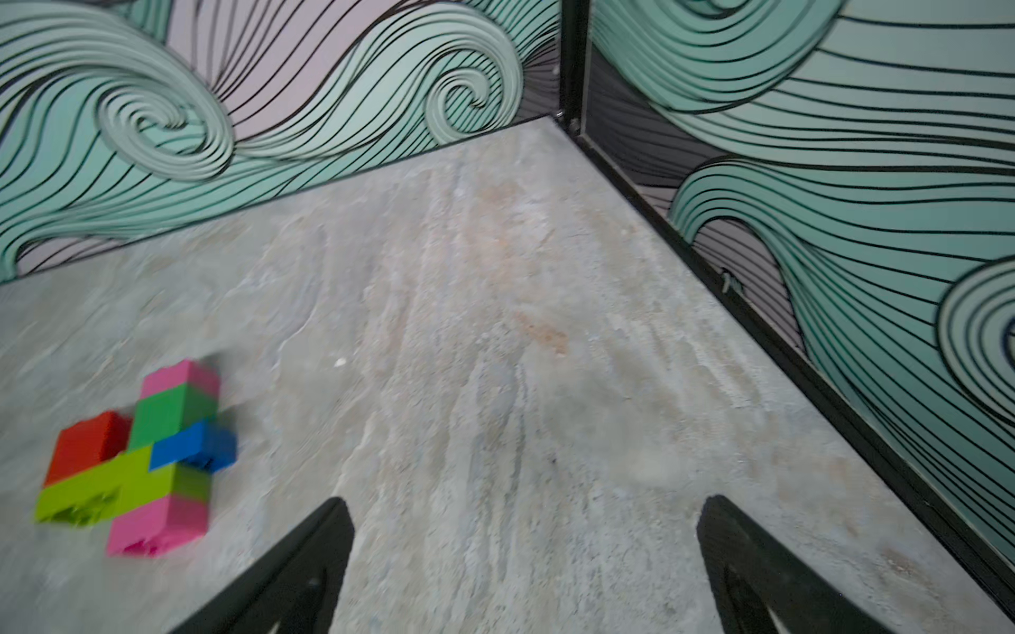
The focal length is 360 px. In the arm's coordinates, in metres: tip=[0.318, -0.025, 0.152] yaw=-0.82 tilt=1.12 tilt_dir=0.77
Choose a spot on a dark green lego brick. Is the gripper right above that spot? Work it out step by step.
Dark green lego brick: pixel (171, 410)
Where the gripper would land: (531, 567)
Error right in the image ≈ -0.255 m
Error up in the image ≈ 0.084 m
Image right, in the arm's axes = (cos(yaw), sin(yaw)) = (cos(-0.82), sin(-0.82)) = (0.682, -0.731)
Image up, in the arm's axes = (-sin(yaw), cos(yaw)) = (0.731, 0.682)
Move = error right * image right + error up * image up = -0.255 * (0.682, -0.731) + 0.084 * (0.731, 0.682) = (-0.113, 0.244) m
New position = tip + move = (0.318, -0.025) + (-0.113, 0.244) = (0.205, 0.219) m
Distance to move = sqrt((-0.113)^2 + 0.244^2) = 0.269 m
Lined up (within 0.02 m)? 0.269 >= 0.02, so no
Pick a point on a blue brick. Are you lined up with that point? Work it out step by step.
Blue brick: pixel (202, 445)
Where the gripper would land: (531, 567)
Error right in the image ≈ -0.221 m
Error up in the image ≈ 0.062 m
Image right, in the arm's axes = (cos(yaw), sin(yaw)) = (cos(-0.82), sin(-0.82)) = (0.682, -0.731)
Image up, in the arm's axes = (-sin(yaw), cos(yaw)) = (0.731, 0.682)
Move = error right * image right + error up * image up = -0.221 * (0.682, -0.731) + 0.062 * (0.731, 0.682) = (-0.105, 0.204) m
New position = tip + move = (0.318, -0.025) + (-0.105, 0.204) = (0.213, 0.179) m
Distance to move = sqrt((-0.105)^2 + 0.204^2) = 0.229 m
Lined up (within 0.02 m)? 0.229 >= 0.02, so no
